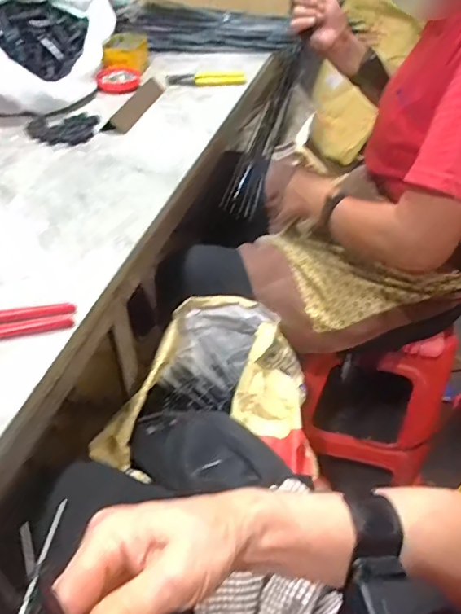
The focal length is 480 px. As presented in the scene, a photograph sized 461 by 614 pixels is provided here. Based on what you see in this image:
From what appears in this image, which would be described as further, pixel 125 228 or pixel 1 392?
pixel 125 228

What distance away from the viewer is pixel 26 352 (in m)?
0.474

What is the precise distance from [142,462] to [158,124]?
571 millimetres

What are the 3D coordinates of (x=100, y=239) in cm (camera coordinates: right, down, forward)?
(-16.8, -8.8, 61.6)

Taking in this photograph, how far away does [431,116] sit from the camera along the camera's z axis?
22.81 inches

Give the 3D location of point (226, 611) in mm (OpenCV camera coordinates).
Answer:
(-4, 272, 427)

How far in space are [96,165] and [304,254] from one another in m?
0.372

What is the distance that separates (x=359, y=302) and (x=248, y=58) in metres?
0.699

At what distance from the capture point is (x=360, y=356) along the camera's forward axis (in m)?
0.907

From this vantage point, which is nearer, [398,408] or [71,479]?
[71,479]

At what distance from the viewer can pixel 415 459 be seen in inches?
41.61

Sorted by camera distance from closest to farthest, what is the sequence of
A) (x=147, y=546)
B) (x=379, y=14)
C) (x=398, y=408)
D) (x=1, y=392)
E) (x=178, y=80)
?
(x=147, y=546), (x=1, y=392), (x=178, y=80), (x=398, y=408), (x=379, y=14)

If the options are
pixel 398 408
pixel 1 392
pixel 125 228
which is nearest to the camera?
pixel 1 392

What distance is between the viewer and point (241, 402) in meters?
0.750

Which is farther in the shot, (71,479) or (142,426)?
(142,426)

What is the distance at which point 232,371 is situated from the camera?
0.854 meters

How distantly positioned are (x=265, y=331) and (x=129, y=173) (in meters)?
0.328

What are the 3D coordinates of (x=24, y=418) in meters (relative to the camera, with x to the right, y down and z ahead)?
(-0.188, 0.102, 0.436)

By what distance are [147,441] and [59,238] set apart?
0.303 m

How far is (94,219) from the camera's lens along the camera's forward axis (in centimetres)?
64.8

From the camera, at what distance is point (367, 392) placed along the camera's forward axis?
121.1 centimetres

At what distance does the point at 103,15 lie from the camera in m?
0.988

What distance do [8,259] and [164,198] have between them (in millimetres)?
227
